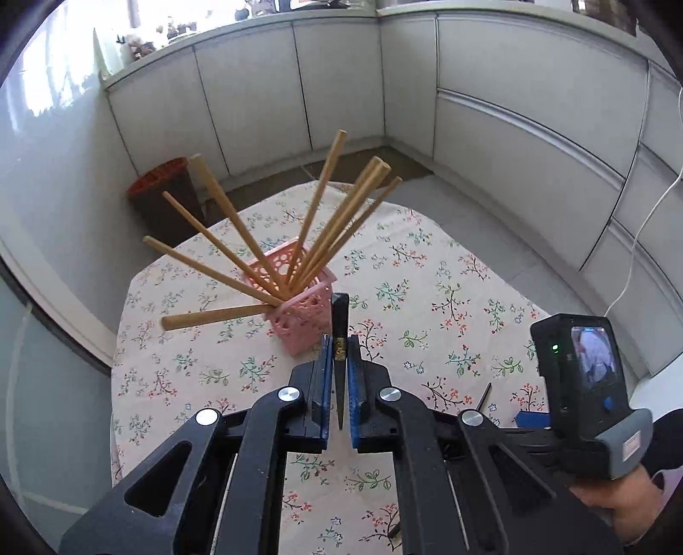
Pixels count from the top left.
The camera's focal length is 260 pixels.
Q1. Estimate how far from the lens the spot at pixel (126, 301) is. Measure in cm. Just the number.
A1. 38.0

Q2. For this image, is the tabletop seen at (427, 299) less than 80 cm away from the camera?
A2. Yes.

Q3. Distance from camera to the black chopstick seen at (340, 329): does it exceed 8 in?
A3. No.

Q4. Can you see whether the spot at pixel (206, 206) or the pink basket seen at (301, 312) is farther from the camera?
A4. spot at pixel (206, 206)

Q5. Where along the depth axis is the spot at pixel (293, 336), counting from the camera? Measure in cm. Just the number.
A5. 27.1

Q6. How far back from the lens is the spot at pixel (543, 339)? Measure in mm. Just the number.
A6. 133

